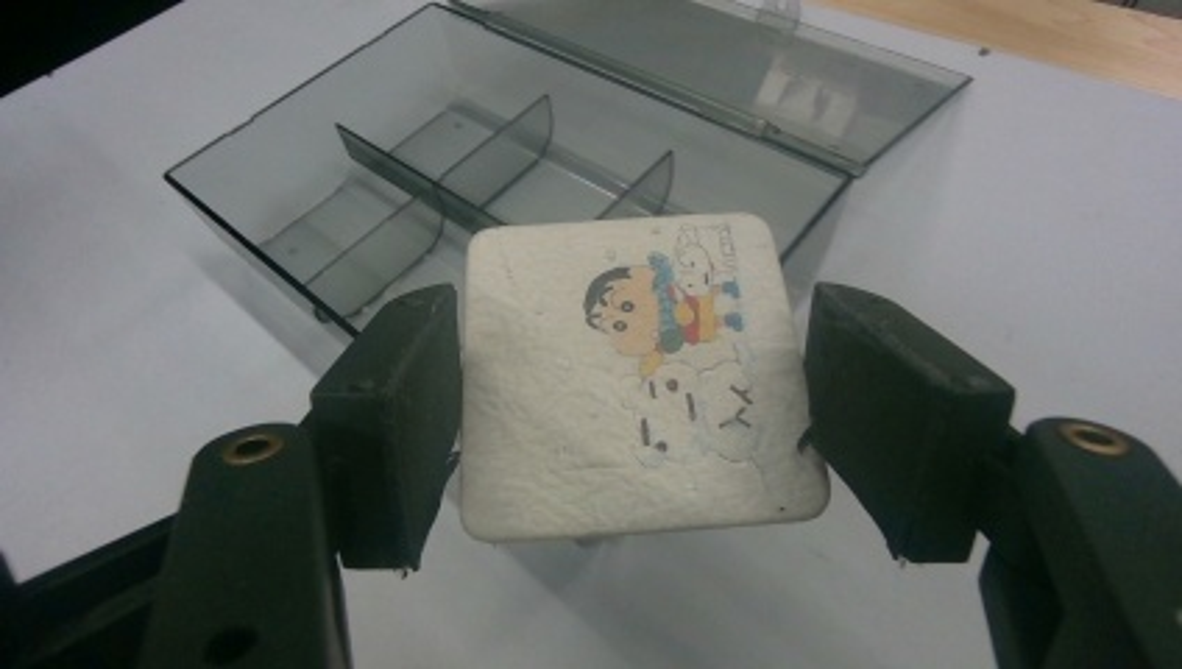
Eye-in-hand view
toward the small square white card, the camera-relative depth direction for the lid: closer
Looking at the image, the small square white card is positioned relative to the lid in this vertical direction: down.
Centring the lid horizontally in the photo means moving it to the left.
